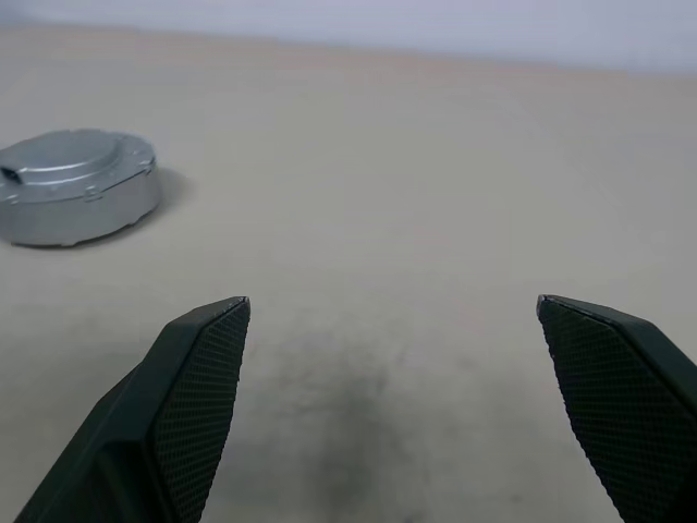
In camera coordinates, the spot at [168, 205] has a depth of 9 inches.
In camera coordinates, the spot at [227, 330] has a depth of 3 inches.
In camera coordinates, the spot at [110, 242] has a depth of 8 inches.
